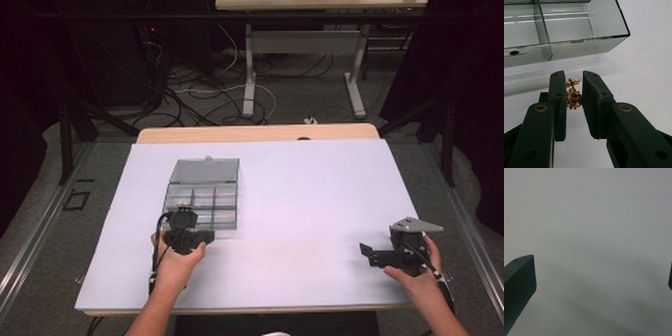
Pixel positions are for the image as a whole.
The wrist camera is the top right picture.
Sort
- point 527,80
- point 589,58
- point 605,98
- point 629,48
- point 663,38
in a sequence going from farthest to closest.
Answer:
point 663,38
point 629,48
point 589,58
point 527,80
point 605,98

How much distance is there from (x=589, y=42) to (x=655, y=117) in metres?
0.12

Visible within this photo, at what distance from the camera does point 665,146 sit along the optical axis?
0.06 meters

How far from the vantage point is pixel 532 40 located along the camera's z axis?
0.14m

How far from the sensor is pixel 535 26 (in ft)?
0.49

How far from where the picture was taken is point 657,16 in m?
0.23

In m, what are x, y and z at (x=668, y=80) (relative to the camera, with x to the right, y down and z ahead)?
(0.095, -0.004, 0.205)

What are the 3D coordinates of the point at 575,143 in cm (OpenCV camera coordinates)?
(-1.2, 5.3, 14.0)

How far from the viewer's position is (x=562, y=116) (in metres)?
0.08

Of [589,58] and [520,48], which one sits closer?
[520,48]

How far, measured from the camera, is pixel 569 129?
141 mm

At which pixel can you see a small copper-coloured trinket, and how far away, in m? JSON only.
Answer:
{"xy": [573, 95], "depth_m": 0.103}

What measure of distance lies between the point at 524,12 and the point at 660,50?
168mm

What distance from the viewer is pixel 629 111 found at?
0.08 metres

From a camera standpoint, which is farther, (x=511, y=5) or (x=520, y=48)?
(x=511, y=5)

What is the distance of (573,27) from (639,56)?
0.09 m

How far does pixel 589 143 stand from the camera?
5.72 inches

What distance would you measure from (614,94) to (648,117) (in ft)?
0.15
